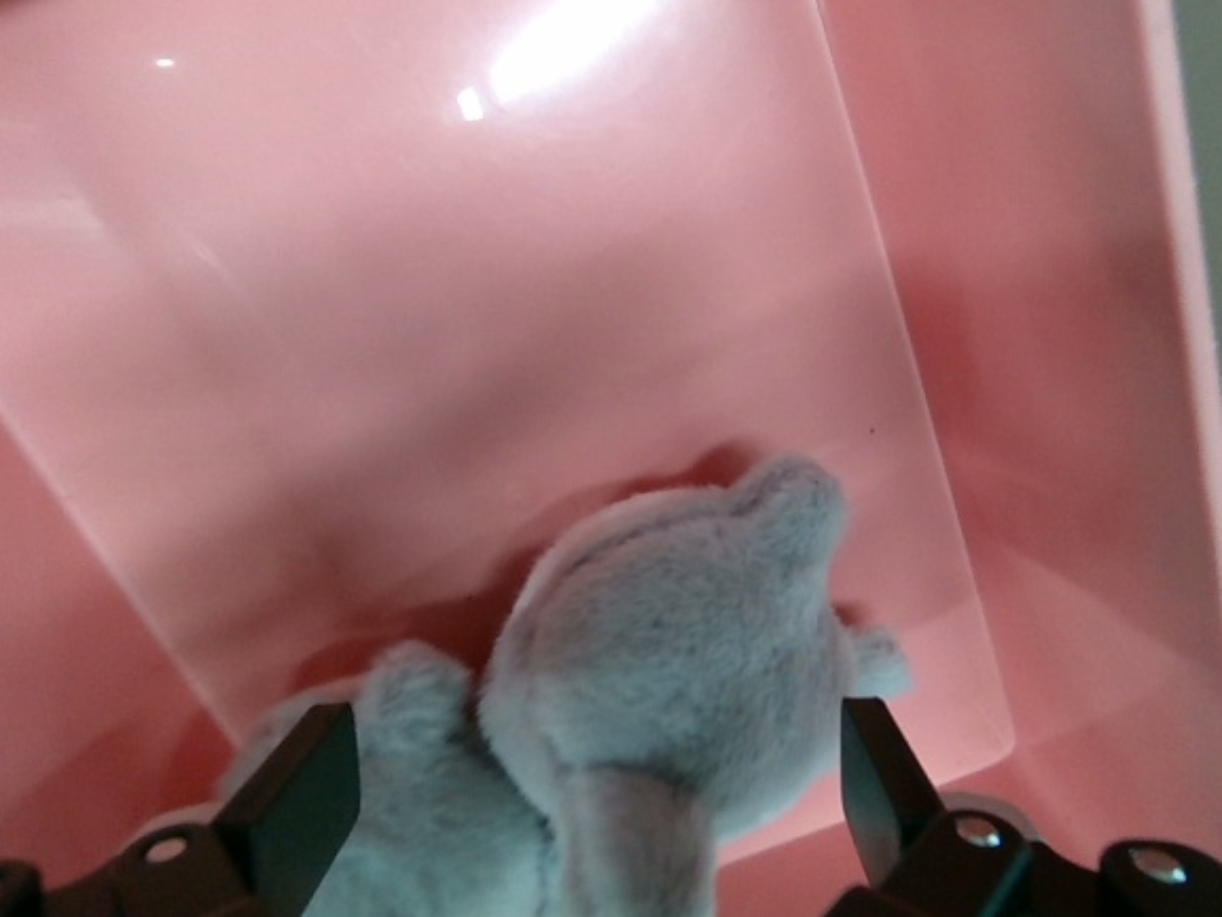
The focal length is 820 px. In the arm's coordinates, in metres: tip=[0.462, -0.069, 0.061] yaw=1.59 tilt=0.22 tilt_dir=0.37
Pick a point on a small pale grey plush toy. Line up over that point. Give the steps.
Small pale grey plush toy: pixel (674, 668)
Going straight down, the gripper lands at: (599, 714)
Gap right in the image ≈ 0.015 m
Gap up in the image ≈ 0.011 m
Image right, in the arm's axes = (cos(yaw), sin(yaw)) = (cos(1.59), sin(1.59)) = (-0.019, 1.000)
Image up, in the arm's axes = (-sin(yaw), cos(yaw)) = (-1.000, -0.019)
Move = gap right × image right + gap up × image up = 0.015 × (-0.019, 1.000) + 0.011 × (-1.000, -0.019) = (-0.011, 0.015) m
New position = tip + move = (0.462, -0.069) + (-0.011, 0.015) = (0.451, -0.054) m
Distance to move = √((-0.011)² + 0.015²) = 0.019 m
Lined up already (within 0.02 m)? 0.019 < 0.02, so yes
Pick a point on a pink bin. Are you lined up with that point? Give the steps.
Pink bin: pixel (409, 234)
Going straight down, the gripper lands at: (599, 714)
Gap right in the image ≈ -0.039 m
Gap up in the image ≈ 0.089 m
Image right, in the arm's axes = (cos(yaw), sin(yaw)) = (cos(1.59), sin(1.59)) = (-0.019, 1.000)
Image up, in the arm's axes = (-sin(yaw), cos(yaw)) = (-1.000, -0.019)
Move = gap right × image right + gap up × image up = -0.039 × (-0.019, 1.000) + 0.089 × (-1.000, -0.019) = (-0.088, -0.041) m
New position = tip + move = (0.462, -0.069) + (-0.088, -0.041) = (0.374, -0.110) m
Distance to move = √((-0.088)² + (-0.041)²) = 0.097 m
Lined up (within 0.02 m)? 0.097 ≥ 0.02, so no
